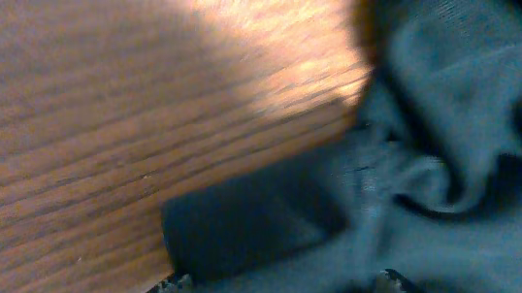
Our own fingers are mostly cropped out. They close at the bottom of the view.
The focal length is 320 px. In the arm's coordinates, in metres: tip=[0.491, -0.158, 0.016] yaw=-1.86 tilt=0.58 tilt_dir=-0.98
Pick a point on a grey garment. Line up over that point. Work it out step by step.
Grey garment: at (443, 198)
Going straight down, the gripper lands at: (268, 274)
Gap right in the image ≈ 0.079 m
Gap up in the image ≈ 0.023 m
Image right, in the arm's axes = (cos(yaw), sin(yaw)) = (cos(-1.86), sin(-1.86)) = (-0.285, -0.958)
Image up, in the arm's axes = (-sin(yaw), cos(yaw)) = (0.958, -0.285)
Move = gap right × image right + gap up × image up = 0.079 × (-0.285, -0.958) + 0.023 × (0.958, -0.285) = (0.000, -0.082) m
Target = tip + move = (0.491, -0.158) + (0.000, -0.082) = (0.491, -0.240) m
Distance to move = √(0.000² + (-0.082)²) = 0.082 m
Already lined up (within 0.02 m)? 0.082 ≥ 0.02, so no
